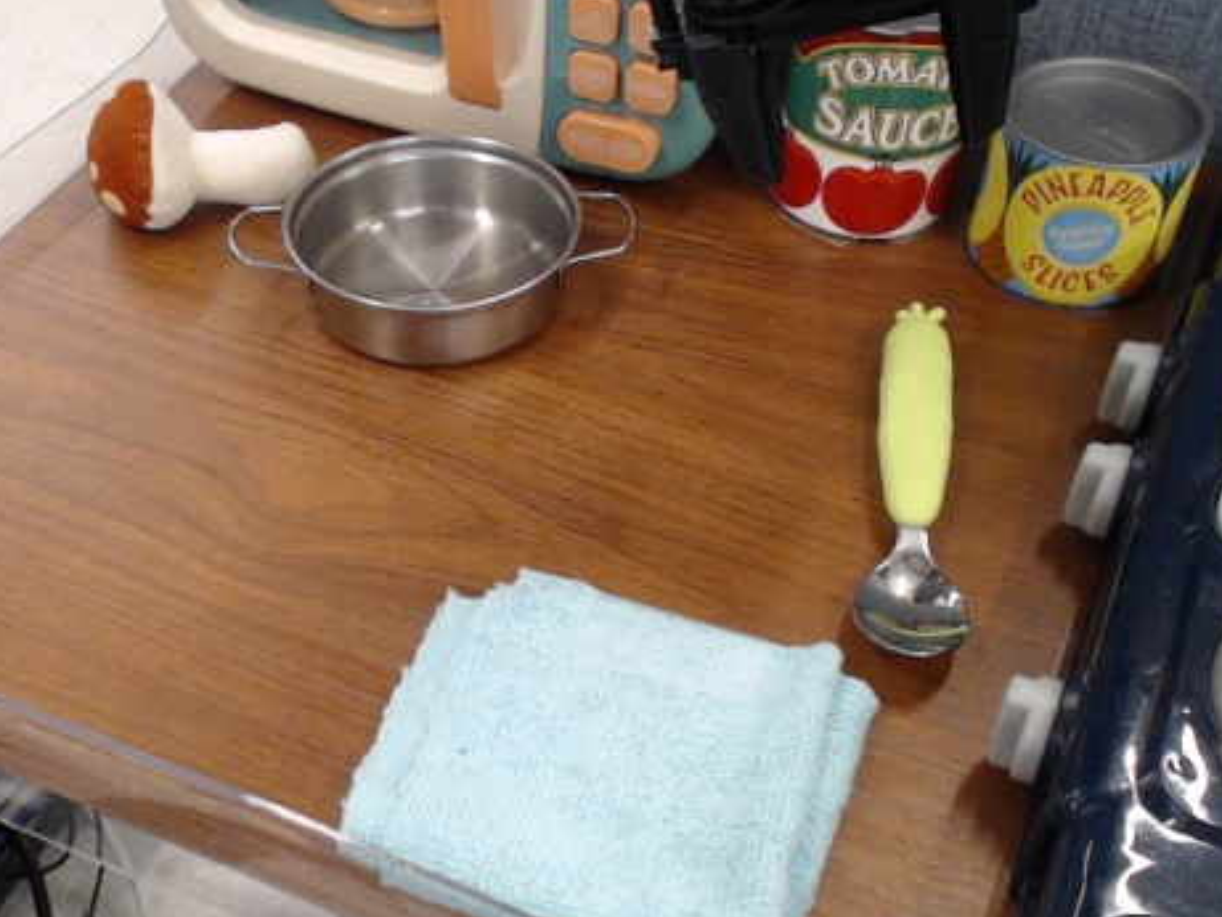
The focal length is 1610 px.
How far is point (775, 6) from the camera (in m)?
0.411
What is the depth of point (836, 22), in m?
0.408
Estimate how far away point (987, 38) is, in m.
0.396
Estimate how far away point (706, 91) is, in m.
0.418
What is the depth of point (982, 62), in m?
0.402
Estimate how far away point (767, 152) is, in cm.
43.3
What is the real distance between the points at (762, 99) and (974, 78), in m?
0.055
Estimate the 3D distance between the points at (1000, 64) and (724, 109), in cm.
6.9
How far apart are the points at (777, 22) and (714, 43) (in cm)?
1.8
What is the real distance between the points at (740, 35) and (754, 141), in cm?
3.2
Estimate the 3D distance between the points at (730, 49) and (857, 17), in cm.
3.3
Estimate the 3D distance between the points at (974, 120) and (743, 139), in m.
0.059
